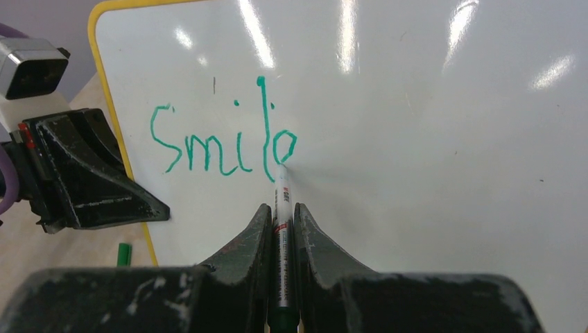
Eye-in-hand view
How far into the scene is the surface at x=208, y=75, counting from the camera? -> Close to 20.3 centimetres.
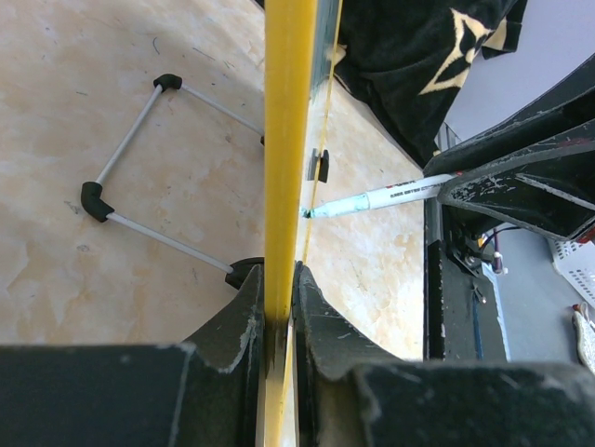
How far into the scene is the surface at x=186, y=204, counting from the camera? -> Close to 28.0 centimetres.
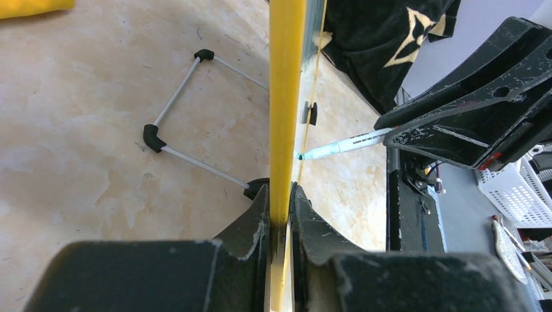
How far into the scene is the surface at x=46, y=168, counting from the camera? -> Close to 18.1 centimetres.
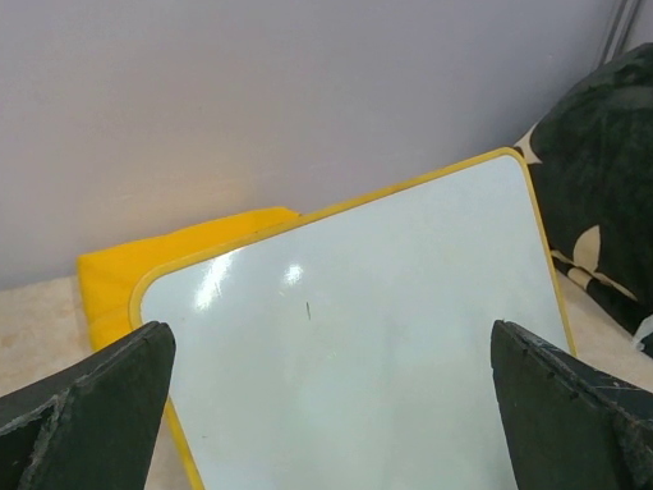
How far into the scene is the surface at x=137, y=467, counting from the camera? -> Close to 12.2 centimetres.
